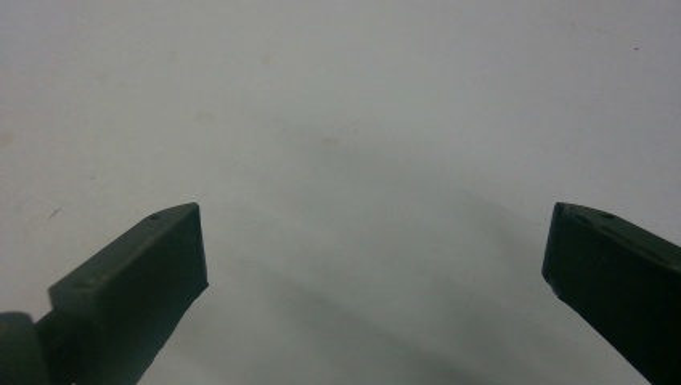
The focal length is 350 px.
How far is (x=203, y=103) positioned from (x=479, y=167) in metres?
0.128

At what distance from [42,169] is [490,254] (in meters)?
0.190

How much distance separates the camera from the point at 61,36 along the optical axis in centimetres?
18.8

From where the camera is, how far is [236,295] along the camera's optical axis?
12.6cm

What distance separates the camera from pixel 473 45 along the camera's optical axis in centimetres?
17.6

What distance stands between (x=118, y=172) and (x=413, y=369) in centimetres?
14.2

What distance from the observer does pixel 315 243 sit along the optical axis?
0.438 ft

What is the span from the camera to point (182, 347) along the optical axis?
4.67 inches

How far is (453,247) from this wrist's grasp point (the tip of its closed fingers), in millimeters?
41

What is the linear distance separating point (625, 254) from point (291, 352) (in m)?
0.097

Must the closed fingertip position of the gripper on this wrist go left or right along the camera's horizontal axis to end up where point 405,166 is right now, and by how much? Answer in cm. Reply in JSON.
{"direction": "right", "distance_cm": 1.9}

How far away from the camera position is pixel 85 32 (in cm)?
18.9

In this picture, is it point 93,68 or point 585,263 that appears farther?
point 93,68

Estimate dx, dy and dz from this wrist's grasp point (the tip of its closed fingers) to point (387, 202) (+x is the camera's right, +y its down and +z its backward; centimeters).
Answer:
(1.0, -0.2, -2.8)

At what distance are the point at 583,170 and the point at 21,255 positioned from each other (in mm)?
227

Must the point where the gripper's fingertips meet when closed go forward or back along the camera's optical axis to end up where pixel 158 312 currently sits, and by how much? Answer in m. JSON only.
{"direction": "back", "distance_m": 0.040}

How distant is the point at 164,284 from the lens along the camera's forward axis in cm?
7.4

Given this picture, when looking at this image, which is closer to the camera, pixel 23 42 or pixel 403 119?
pixel 403 119

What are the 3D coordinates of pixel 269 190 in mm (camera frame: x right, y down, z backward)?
(-29, -1, -144)

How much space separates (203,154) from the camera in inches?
6.00

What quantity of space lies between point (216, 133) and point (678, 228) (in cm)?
19.0

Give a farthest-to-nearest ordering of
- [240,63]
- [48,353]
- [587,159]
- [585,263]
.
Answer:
[240,63] > [587,159] > [585,263] > [48,353]

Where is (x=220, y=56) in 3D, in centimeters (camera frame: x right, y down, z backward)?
(-6.1, -6.9, -17.8)

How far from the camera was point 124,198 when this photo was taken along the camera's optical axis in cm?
14.4

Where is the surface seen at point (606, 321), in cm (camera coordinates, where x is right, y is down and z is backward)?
(5.8, 2.8, -7.5)

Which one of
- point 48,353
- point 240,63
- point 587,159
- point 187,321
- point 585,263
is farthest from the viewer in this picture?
point 240,63

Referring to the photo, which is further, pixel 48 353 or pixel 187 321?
pixel 187 321
